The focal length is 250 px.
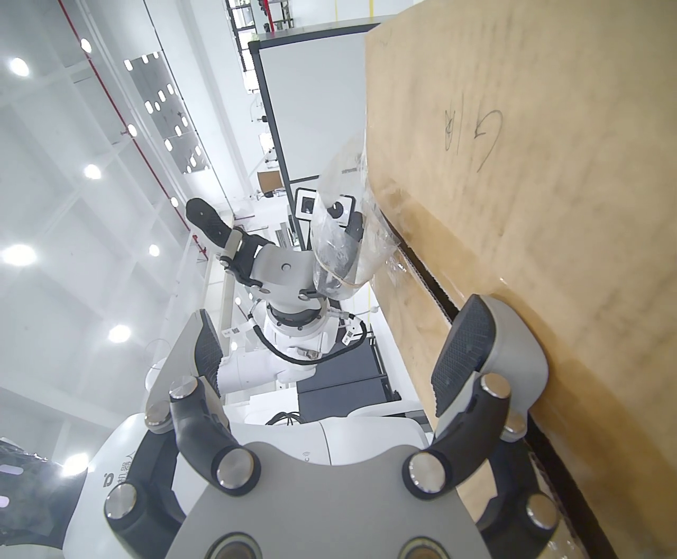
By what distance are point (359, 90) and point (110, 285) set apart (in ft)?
17.123

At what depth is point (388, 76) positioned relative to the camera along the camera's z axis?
6.83 inches

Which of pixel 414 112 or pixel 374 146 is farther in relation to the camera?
pixel 374 146

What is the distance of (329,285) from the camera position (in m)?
0.237

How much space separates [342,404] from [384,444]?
6.595 feet

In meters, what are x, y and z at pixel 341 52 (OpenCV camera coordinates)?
(0.005, -0.567, 0.614)

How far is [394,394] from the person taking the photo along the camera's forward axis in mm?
2213

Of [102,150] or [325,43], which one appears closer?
[325,43]

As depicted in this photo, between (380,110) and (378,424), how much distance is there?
18.99 inches

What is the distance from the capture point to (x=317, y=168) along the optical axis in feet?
2.639

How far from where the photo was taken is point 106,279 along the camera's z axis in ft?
13.407

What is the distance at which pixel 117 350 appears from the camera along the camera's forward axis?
3.996 m

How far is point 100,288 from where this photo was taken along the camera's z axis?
396.6cm

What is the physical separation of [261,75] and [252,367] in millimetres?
702

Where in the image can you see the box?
[530, 158]

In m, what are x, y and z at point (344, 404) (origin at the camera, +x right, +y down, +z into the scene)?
(0.038, 1.101, 2.278)

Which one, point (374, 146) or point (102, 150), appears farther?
point (102, 150)

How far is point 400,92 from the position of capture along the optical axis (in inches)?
6.42
